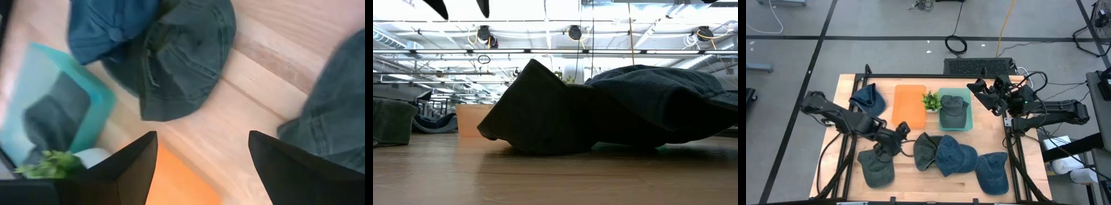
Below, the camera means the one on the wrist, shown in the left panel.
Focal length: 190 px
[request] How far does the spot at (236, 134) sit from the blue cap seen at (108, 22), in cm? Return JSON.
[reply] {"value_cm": 23.4}
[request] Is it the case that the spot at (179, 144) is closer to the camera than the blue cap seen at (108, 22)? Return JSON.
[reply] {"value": false}
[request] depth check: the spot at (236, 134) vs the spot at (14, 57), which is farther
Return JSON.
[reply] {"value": "spot at (14, 57)"}
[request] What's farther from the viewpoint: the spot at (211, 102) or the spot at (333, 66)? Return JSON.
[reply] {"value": "spot at (211, 102)"}
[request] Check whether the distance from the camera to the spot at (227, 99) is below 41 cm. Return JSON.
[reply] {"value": true}
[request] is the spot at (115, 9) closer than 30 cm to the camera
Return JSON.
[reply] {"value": true}
